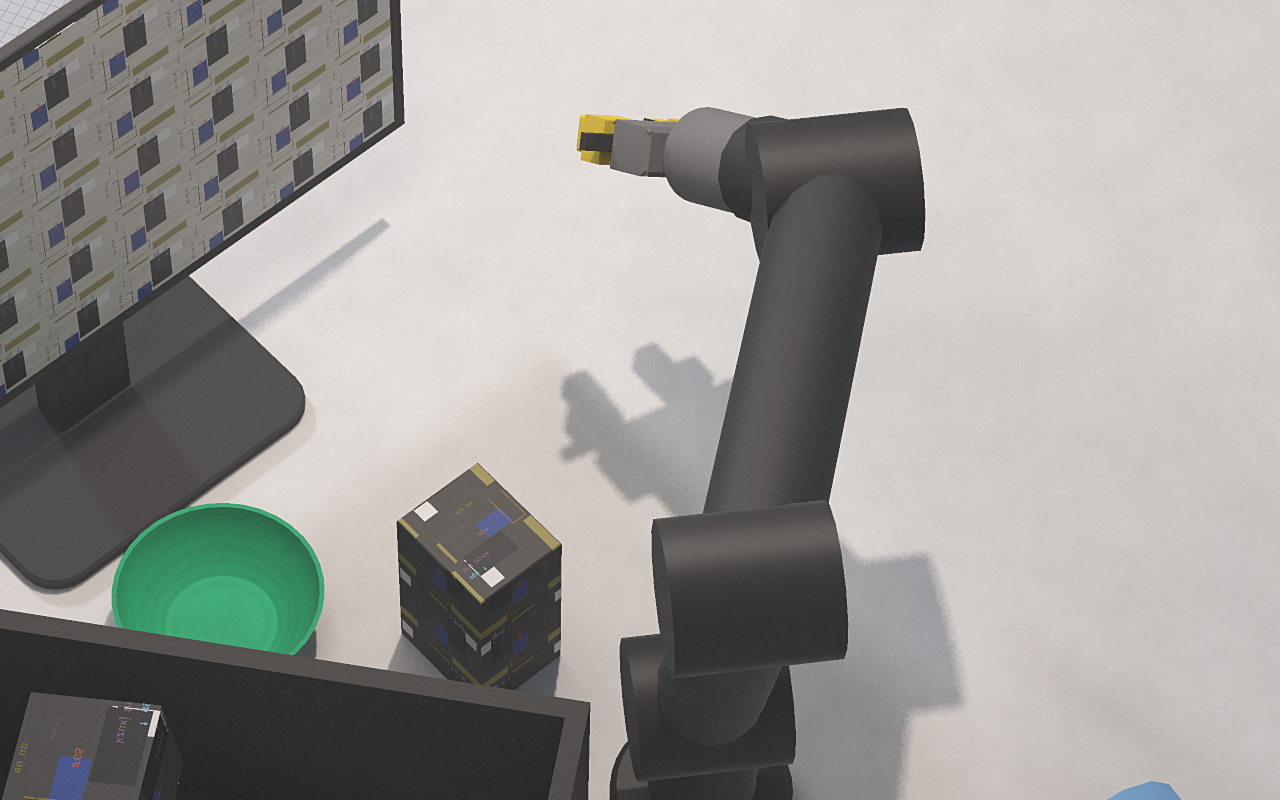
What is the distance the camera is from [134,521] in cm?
288.9

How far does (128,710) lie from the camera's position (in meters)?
2.60

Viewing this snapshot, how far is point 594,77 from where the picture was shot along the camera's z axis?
10.184 feet

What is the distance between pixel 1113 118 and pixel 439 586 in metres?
0.63

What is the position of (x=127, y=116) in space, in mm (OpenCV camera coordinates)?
(-301, -167, 2718)

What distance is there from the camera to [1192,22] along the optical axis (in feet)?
10.30

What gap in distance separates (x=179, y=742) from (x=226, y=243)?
1.122ft

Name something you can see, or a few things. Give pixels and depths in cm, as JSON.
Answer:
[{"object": "bowl", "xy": [221, 579], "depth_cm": 287.3}]

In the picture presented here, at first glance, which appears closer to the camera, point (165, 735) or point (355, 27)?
point (165, 735)

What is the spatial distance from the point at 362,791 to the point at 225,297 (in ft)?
1.33

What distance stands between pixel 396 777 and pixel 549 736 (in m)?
0.12

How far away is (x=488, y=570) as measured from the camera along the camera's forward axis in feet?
8.96

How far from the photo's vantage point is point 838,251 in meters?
2.57

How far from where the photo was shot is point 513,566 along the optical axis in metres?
2.73

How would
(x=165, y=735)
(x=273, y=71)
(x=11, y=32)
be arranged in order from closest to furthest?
(x=165, y=735), (x=273, y=71), (x=11, y=32)

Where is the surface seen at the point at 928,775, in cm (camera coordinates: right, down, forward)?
(17.6, 22.8, 281.1)

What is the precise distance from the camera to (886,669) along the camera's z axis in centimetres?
285.2

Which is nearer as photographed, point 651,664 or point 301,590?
point 651,664
